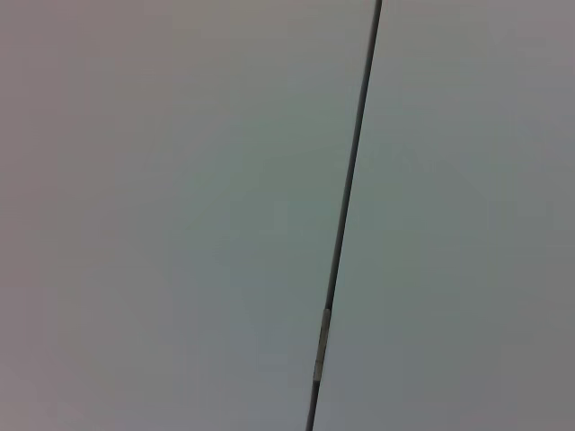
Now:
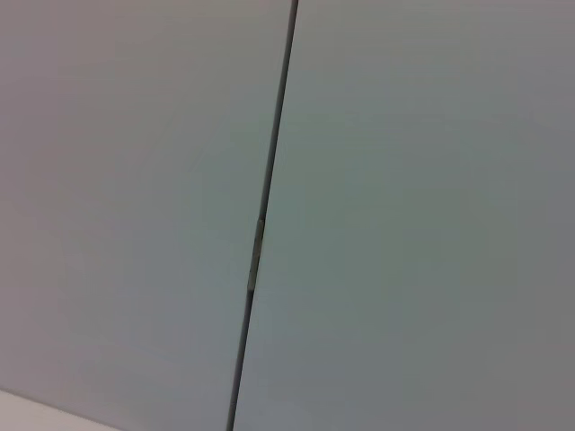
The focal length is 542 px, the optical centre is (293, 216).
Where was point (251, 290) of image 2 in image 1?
[316, 381]
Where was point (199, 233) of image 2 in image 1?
[264, 319]
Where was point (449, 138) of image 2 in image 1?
[520, 232]
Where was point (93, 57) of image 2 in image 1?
[167, 149]
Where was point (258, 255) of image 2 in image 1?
[323, 343]
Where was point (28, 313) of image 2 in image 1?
[91, 395]
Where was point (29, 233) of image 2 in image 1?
[96, 315]
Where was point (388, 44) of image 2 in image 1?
[455, 140]
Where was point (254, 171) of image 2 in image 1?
[320, 259]
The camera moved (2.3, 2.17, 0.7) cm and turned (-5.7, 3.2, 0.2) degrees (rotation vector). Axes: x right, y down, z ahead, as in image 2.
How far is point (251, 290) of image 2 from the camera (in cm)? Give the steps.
In image 1: (316, 381)
Lens distortion: small
Corrected for the turn = (316, 381) rotated by (5.7, -3.2, -0.2) degrees = (286, 323)
Disparity in x = 286 - 251 = 35 px
Pixels from centre = 286 - 293 = -7 px
Depth = (focal length · move right - pixels from centre · move ahead) / disparity = (542 · 2.3 - (-7) · 0.7) / 35 = (1246.6 - (-4.9)) / 35 = 1251.5 / 35 = 35.8 cm
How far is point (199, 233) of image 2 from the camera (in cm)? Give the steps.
In image 1: (264, 319)
Lens distortion: small
Corrected for the turn = (264, 319) rotated by (5.7, -3.2, -0.2) degrees = (234, 264)
Disparity in x = 234 - 199 = 35 px
Pixels from centre = 234 - 293 = -59 px
Depth = (focal length · move right - pixels from centre · move ahead) / disparity = (542 · 2.3 - (-59) · 0.7) / 35 = (1246.6 - (-41.3)) / 35 = 1287.9 / 35 = 36.8 cm
